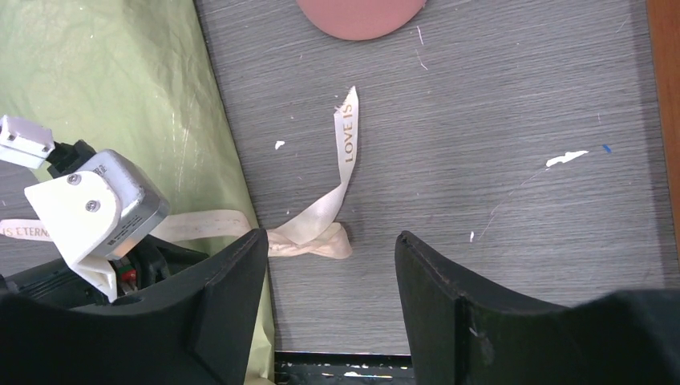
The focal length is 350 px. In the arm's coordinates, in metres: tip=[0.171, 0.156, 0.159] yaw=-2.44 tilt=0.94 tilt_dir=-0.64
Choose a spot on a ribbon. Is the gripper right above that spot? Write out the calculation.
Ribbon: at (310, 234)
Going straight down, the gripper lands at: (384, 223)
Error right in the image ≈ -0.065 m
Error up in the image ≈ -0.010 m
Image right, in the arm's axes = (cos(yaw), sin(yaw)) = (cos(-2.44), sin(-2.44)) = (-0.764, -0.645)
Image up, in the arm's axes = (-sin(yaw), cos(yaw)) = (0.645, -0.764)
Move = error right * image right + error up * image up = -0.065 * (-0.764, -0.645) + (-0.010) * (0.645, -0.764) = (0.043, 0.050) m
Goal = tip + move = (0.171, 0.156) + (0.043, 0.050) = (0.214, 0.206) m
Length of the move = sqrt(0.043^2 + 0.050^2) = 0.066 m
Lined up (within 0.02 m)? 0.066 >= 0.02, so no
